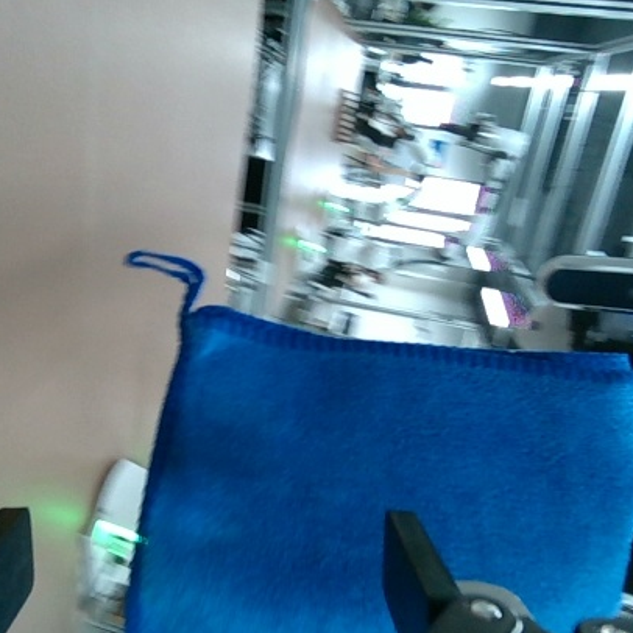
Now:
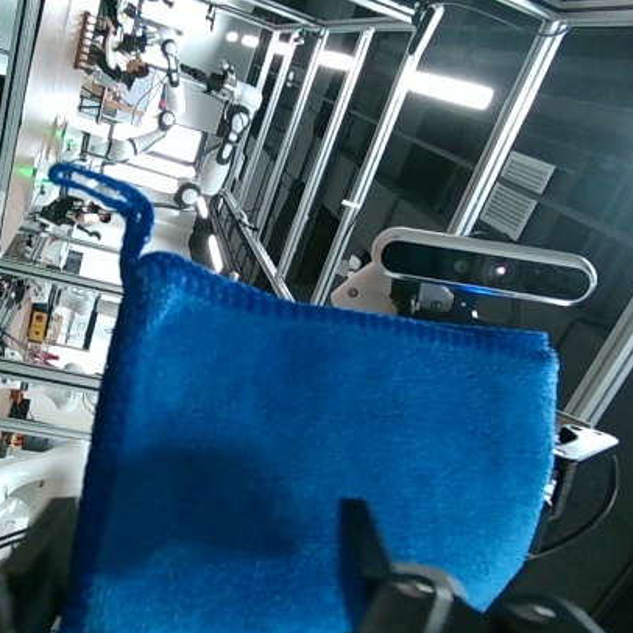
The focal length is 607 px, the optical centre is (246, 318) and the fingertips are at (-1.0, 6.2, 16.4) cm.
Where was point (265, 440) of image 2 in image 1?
[302, 452]
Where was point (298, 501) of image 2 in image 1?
[329, 505]
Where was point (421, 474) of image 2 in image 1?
[463, 492]
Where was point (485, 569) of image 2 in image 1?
[554, 597]
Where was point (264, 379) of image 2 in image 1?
[303, 402]
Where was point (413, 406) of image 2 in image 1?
[453, 426]
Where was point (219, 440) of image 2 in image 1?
[260, 450]
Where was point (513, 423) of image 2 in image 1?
[577, 446]
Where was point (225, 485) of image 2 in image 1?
[263, 487]
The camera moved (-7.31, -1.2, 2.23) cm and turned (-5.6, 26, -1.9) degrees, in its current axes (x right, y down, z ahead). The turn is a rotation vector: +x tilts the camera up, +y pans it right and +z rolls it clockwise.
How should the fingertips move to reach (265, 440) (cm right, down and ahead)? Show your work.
Same point in image 1: (302, 452)
Lens distortion: small
With the camera's turn undone = (302, 452) rotated by (5.6, -26, 1.9) degrees = (14, 394)
Disparity in x = 14 - 265 = -251 px
Pixels from centre = 14 - 246 = -232 px
Depth = (focal length * move right - pixels from centre * move ahead) / disparity = (607 * (-7.31) - (-232) * 2.23) / (-251) = (-4437.17 - (-517.36)) / (-251) = -3919.81 / (-251) = 15.6 cm
Right of the camera = (x - centre x) * depth / focal length = (265 - 246) * 15.6 / 607 = 0.5 cm
Down from the camera = (y - centre y) * depth / focal length = (440 - 318) * 15.6 / 607 = 3.1 cm
Offset = (right, down, depth) - fingertips = (0.5, 3.1, 15.6) - (-1.0, 6.2, 16.4) = (1.5, -3.1, -0.8) cm
Would closing now pinch that exact spot? no
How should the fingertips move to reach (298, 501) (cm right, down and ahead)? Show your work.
Same point in image 1: (329, 505)
Lens distortion: small
With the camera's turn undone = (329, 505) rotated by (5.6, -26, 1.9) degrees = (42, 446)
Disparity in x = 42 - 298 = -256 px
Pixels from centre = 42 - 246 = -204 px
Depth = (focal length * move right - pixels from centre * move ahead) / disparity = (607 * (-7.31) - (-204) * 2.23) / (-256) = (-4437.17 - (-454.92)) / (-256) = -3982.25 / (-256) = 15.6 cm
Right of the camera = (x - centre x) * depth / focal length = (298 - 246) * 15.6 / 607 = 1.3 cm
Down from the camera = (y - centre y) * depth / focal length = (501 - 318) * 15.6 / 607 = 4.7 cm
Offset = (right, down, depth) - fingertips = (1.3, 4.7, 15.6) - (-1.0, 6.2, 16.4) = (2.3, -1.5, -0.8) cm
Would closing now pinch that exact spot? maybe
